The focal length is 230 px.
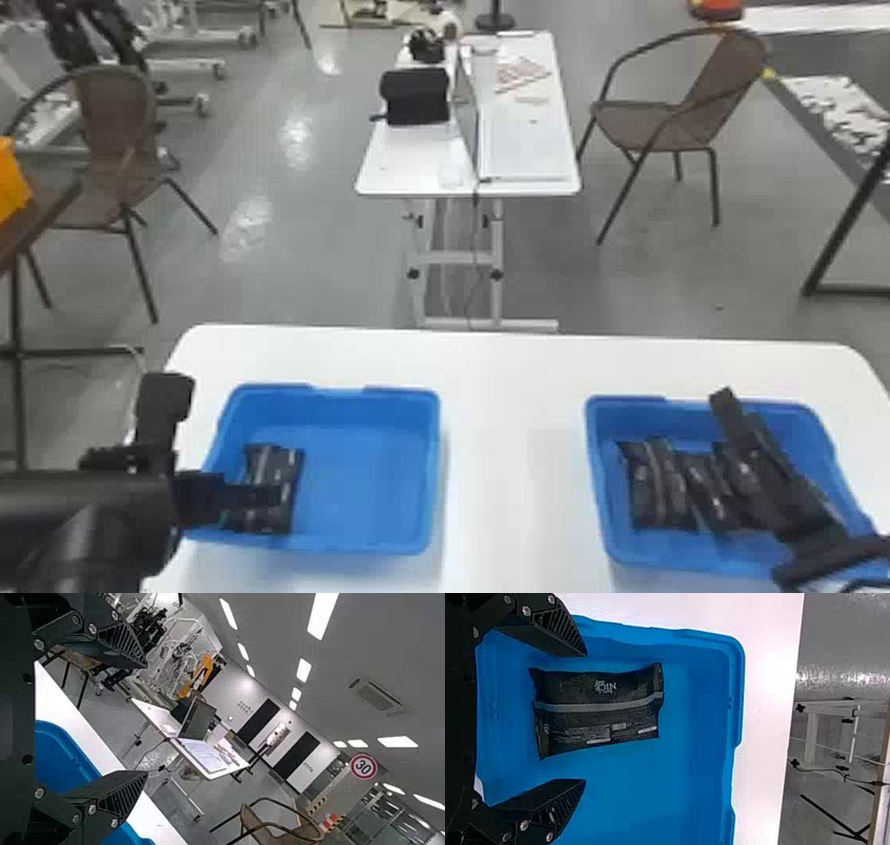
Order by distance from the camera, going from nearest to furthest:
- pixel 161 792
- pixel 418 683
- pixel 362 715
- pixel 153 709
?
pixel 153 709
pixel 161 792
pixel 418 683
pixel 362 715

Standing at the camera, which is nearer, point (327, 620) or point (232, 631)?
point (327, 620)

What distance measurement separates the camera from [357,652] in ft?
10.46

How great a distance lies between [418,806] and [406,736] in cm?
477.5

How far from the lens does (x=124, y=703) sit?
330.4 cm

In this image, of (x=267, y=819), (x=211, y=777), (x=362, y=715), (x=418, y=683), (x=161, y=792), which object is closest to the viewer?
(x=211, y=777)

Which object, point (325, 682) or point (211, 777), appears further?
point (325, 682)

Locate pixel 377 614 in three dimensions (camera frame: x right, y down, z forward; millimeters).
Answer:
(1601, -1096, 2392)

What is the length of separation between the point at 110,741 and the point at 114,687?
5.481 feet

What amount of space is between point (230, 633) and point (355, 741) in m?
4.87

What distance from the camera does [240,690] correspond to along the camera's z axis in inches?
345.17

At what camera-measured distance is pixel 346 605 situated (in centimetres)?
262.8

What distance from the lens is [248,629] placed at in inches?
222.07

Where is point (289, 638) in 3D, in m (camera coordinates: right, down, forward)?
(1.227, -1.544, 4.424)

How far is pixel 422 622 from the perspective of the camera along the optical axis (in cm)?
210.0

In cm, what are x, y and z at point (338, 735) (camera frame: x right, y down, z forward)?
(368.4, 56.8, 744.5)

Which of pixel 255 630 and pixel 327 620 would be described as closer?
pixel 327 620

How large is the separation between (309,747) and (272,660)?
14.615 feet

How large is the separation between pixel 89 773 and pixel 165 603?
18.001 ft

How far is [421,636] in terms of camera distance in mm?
2229

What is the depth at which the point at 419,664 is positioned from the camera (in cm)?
253.2

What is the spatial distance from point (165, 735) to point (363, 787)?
764.8 centimetres

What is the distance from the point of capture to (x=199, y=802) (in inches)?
98.22
